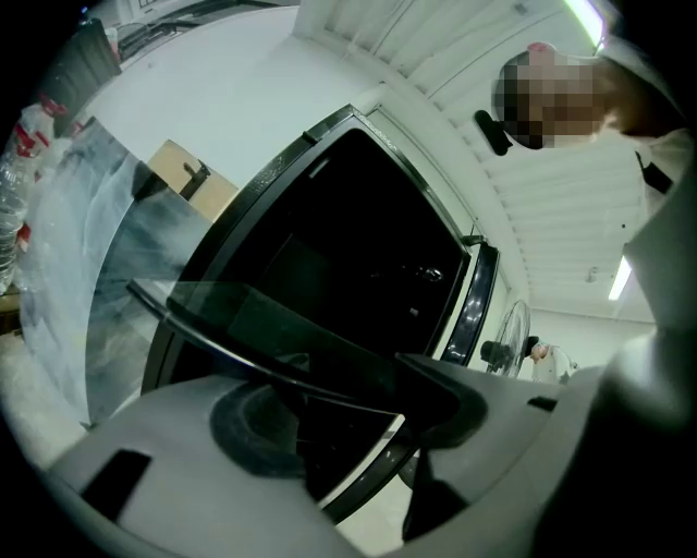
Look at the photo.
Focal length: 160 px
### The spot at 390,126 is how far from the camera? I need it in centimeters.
123.1 centimeters from the camera.

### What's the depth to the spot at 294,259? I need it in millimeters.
It's 441 millimeters away.

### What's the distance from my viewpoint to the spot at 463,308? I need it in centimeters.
25.4 centimeters from the camera.

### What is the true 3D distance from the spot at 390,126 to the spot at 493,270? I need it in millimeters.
My estimate is 1736 millimeters.

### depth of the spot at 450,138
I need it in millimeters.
Maybe 1197 millimeters.

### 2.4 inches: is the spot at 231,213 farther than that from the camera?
Yes.

